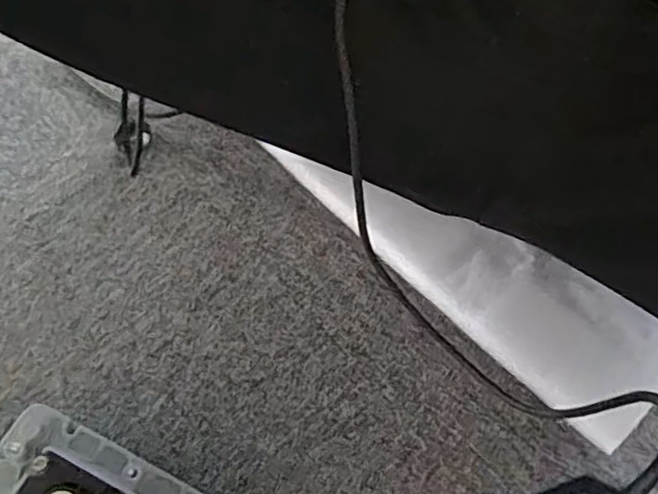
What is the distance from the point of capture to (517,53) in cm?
31.2

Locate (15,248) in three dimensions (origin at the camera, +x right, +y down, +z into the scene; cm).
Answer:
(-22.4, 0.2, 46.7)

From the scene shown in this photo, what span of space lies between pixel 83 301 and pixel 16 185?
0.12 metres

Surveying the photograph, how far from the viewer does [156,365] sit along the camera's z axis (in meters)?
0.42

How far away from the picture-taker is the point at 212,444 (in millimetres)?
396

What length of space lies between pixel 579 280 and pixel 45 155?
1.352 feet

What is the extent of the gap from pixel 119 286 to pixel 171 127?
139 millimetres

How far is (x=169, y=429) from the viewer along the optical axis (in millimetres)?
401

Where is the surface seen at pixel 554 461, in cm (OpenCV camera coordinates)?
(14.3, 13.6, 39.0)

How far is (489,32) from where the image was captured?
31.3cm

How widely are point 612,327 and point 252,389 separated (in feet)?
0.78

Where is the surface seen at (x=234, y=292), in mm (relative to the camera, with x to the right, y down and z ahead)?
(-66, 33, 448)

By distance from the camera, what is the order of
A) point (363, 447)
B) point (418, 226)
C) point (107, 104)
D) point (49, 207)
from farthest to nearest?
point (107, 104), point (49, 207), point (418, 226), point (363, 447)

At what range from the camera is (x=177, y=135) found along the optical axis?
0.51 meters

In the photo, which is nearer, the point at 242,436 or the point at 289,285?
the point at 242,436

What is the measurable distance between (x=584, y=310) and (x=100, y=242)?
1.125 feet

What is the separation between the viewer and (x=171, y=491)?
345 millimetres

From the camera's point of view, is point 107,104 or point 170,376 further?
point 107,104

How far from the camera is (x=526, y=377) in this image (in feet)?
1.24

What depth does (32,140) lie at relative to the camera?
20.36 inches

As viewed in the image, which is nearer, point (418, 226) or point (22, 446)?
point (22, 446)

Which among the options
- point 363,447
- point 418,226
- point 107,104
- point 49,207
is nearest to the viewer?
point 363,447

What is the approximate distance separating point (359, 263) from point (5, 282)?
249mm
